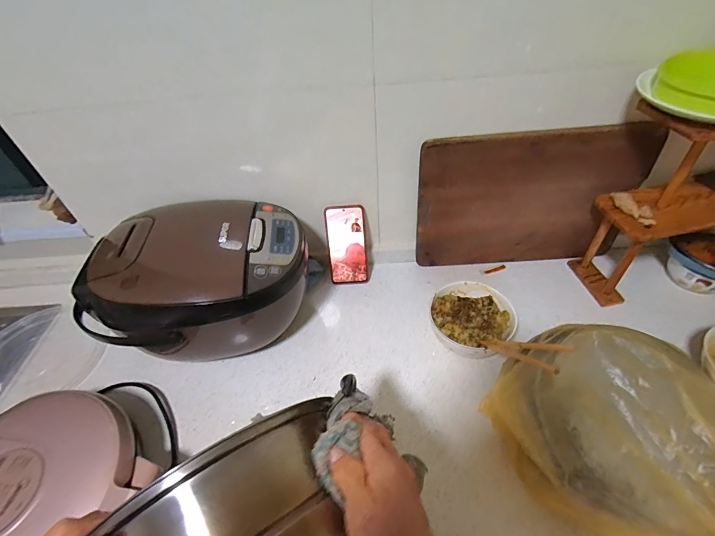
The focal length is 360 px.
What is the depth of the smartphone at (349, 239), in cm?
74.0
